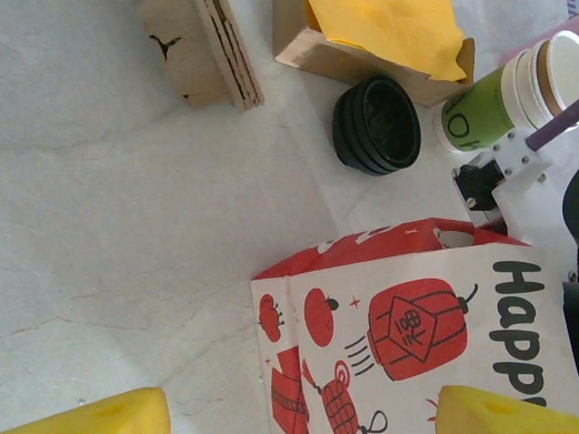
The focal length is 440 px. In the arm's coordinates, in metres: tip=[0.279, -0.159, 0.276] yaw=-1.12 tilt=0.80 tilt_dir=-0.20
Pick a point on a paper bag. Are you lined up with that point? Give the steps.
Paper bag: pixel (375, 319)
Where the gripper would land, going straight down: (109, 343)
Offset right in the image: about 0.101 m
Offset up in the image: about 0.018 m
Image right, in the arm's axes = (cos(yaw), sin(yaw)) = (cos(-1.12), sin(-1.12)) = (0.436, -0.900)
Image up, in the arm's axes = (-sin(yaw), cos(yaw)) = (0.900, 0.436)
Move = offset right * image right + offset up * image up = 0.101 * (0.436, -0.900) + 0.018 * (0.900, 0.436) = (0.060, -0.083) m
New position = tip + move = (0.279, -0.159) + (0.060, -0.083) = (0.339, -0.242) m
Length of the move = sqrt(0.060^2 + (-0.083)^2) = 0.102 m
Lined up (within 0.02 m)? 0.102 >= 0.02, so no
